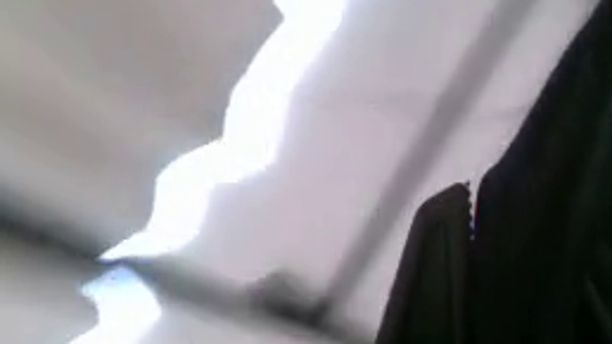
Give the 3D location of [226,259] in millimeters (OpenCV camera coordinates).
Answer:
(-129, 149, 1310)

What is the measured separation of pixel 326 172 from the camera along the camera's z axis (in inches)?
50.99

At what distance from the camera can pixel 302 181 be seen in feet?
4.282

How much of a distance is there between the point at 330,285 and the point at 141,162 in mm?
368

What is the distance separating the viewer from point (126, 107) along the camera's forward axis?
1228 mm

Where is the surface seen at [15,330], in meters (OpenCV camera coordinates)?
(-0.441, 0.247, 1.231)

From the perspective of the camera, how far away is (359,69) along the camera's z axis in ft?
4.380

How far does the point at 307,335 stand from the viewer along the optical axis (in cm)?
120.3

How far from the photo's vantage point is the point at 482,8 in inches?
50.68

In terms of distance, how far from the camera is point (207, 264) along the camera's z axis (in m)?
1.319

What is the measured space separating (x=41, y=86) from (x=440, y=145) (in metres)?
0.592

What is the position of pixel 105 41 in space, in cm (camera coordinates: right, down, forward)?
(-27.6, -18.0, 114.6)

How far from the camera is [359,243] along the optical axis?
4.047ft

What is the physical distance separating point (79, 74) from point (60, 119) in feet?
0.248

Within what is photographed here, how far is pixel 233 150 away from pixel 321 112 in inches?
6.60

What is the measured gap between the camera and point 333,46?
1369 mm
